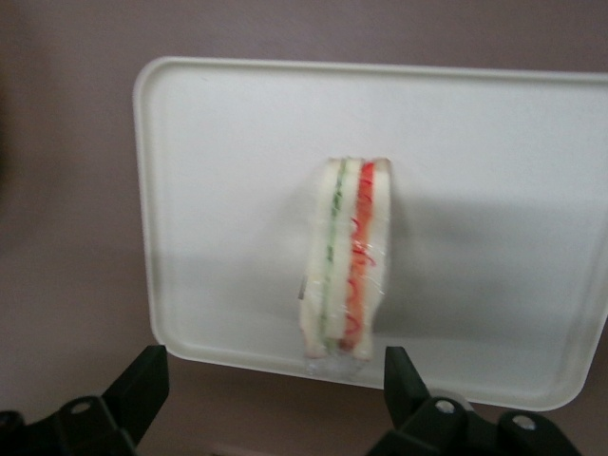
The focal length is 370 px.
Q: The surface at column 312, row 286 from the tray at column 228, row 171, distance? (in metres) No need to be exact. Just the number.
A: 0.13
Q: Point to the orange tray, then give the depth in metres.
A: Not in this picture.
